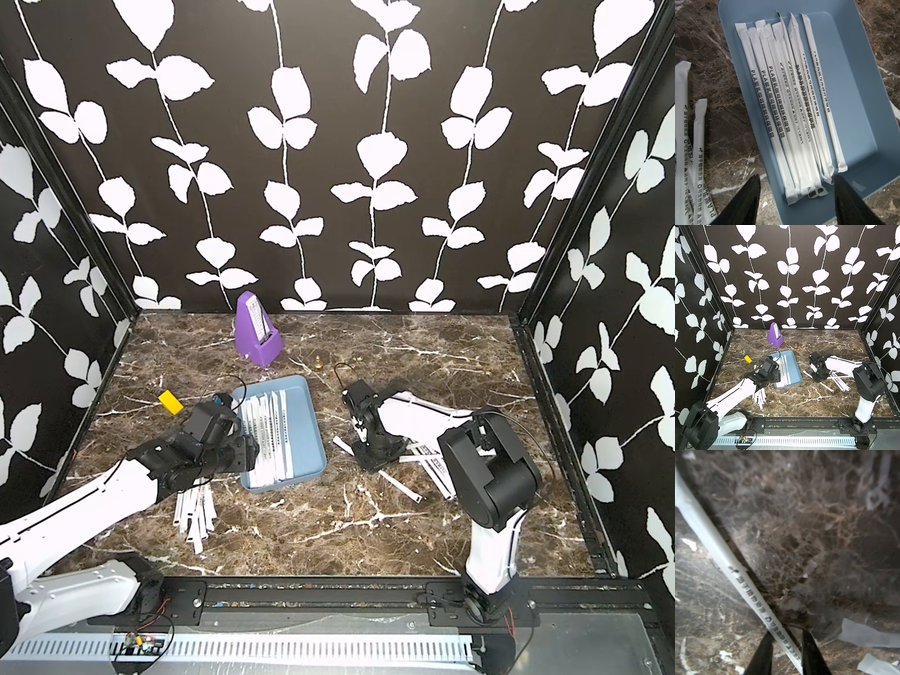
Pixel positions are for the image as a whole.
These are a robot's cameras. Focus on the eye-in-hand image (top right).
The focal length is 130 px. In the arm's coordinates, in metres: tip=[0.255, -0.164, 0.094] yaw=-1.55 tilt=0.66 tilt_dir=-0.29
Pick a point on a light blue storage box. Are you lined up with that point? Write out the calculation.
Light blue storage box: pixel (860, 97)
Going straight down, the gripper lands at: (780, 158)
Offset right in the image ~ 0.136 m
Offset up in the image ~ 0.086 m
Image right, in the arm's axes = (cos(yaw), sin(yaw)) = (cos(-1.55), sin(-1.55)) = (0.021, -1.000)
Image up, in the arm's axes = (-sin(yaw), cos(yaw)) = (1.000, 0.021)
Move = offset right * image right + offset up * image up = 0.136 * (0.021, -1.000) + 0.086 * (1.000, 0.021) = (0.089, -0.134) m
Target = tip + move = (0.255, -0.164) + (0.089, -0.134) = (0.344, -0.298) m
Distance to move = sqrt(0.089**2 + (-0.134)**2) = 0.161 m
Lined up (within 0.02 m)? 0.161 >= 0.02, so no
